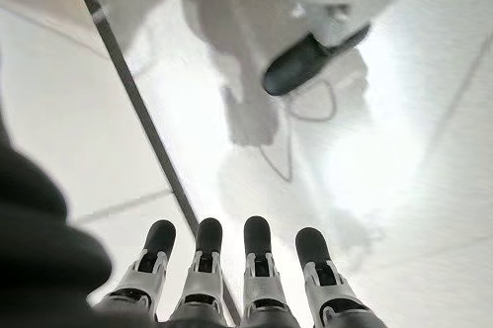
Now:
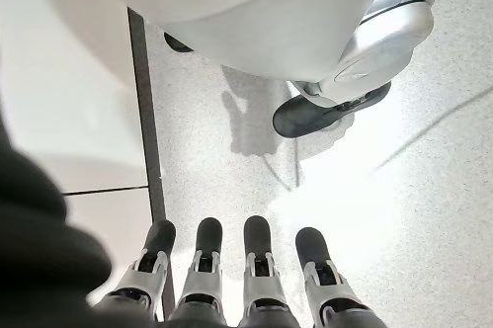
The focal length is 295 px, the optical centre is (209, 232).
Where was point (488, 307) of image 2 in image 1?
out of view
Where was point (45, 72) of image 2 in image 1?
[50, 112]
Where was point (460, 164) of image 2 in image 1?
[461, 54]
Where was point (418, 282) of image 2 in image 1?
[460, 185]
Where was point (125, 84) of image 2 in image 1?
[118, 102]
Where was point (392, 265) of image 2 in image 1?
[428, 178]
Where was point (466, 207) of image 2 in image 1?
[483, 94]
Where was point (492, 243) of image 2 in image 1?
out of view
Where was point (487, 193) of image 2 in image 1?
out of view
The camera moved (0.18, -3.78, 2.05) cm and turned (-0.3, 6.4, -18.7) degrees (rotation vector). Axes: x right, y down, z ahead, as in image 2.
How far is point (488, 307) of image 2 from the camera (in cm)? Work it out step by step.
Match in image 1: out of view, so can't triangulate
Depth ≈ 48.6 cm
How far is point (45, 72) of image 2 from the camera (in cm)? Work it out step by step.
Match in image 1: (50, 112)
Lens distortion: small
Corrected for the turn = (50, 112) rotated by (0.3, -6.4, 18.7) degrees = (57, 50)
Parallax in y = 50 - 72 = -22 px
Pixels from centre = 50 - 232 = -182 px
Depth = (focal length · move down - pixels from centre · move ahead) / parallax = (295 · (-3.78) - (-182) · 2.05) / (-22) = (-1115.1 - (-373.1)) / (-22) = -742 / (-22) = 33.7 cm
